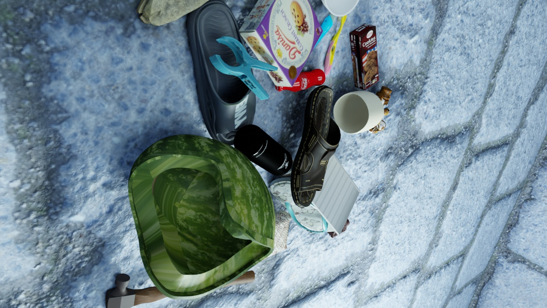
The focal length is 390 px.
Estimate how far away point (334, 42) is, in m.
0.840
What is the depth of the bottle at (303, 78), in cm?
81.3
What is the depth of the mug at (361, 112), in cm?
94.4
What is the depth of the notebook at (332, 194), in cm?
95.1
